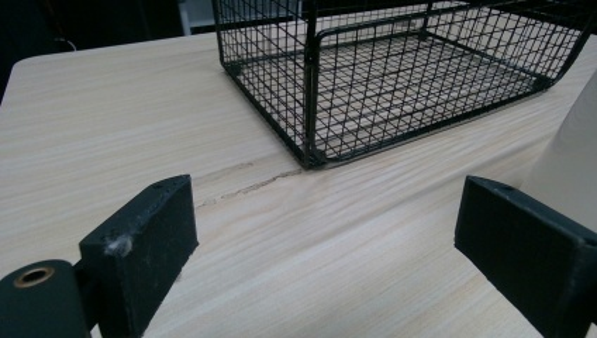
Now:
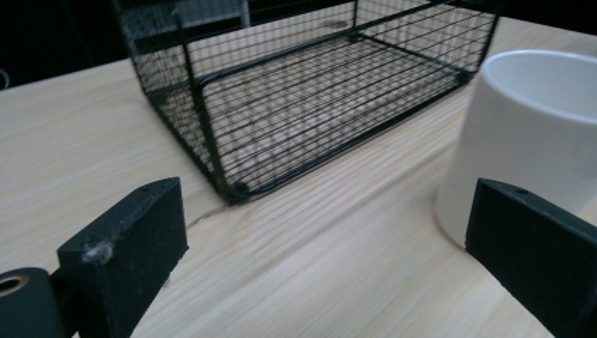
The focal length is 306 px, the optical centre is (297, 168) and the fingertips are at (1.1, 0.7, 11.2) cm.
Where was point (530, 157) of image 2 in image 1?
out of view
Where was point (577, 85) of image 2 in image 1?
out of view
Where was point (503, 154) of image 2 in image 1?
out of view
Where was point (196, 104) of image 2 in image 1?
[309, 56]
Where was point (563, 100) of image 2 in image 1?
out of view
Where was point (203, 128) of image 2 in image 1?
[307, 82]
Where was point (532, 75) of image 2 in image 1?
out of view
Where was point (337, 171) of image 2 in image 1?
[411, 153]
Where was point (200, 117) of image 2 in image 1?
[309, 69]
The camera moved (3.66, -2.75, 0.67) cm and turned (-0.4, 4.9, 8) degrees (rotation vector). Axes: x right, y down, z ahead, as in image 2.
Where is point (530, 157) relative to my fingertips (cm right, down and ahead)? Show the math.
Match in image 1: out of view, so can't triangulate
Estimated depth ≈ 12.8 cm
Right of the camera ≈ 9.9 cm
Down from the camera ≈ -0.5 cm
Offset = (right, down, depth) − fingertips = (9.9, -0.5, 12.8) − (1.1, 0.7, 11.2) = (8.8, -1.2, 1.6) cm
Between the fingers? no
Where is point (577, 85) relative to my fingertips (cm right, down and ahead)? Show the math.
Match in image 1: out of view, so can't triangulate
Estimated depth ≈ 15.4 cm
Right of the camera ≈ 14.3 cm
Down from the camera ≈ -4.2 cm
Offset = (right, down, depth) − fingertips = (14.3, -4.2, 15.4) − (1.1, 0.7, 11.2) = (13.2, -4.9, 4.2) cm
Between the fingers? no
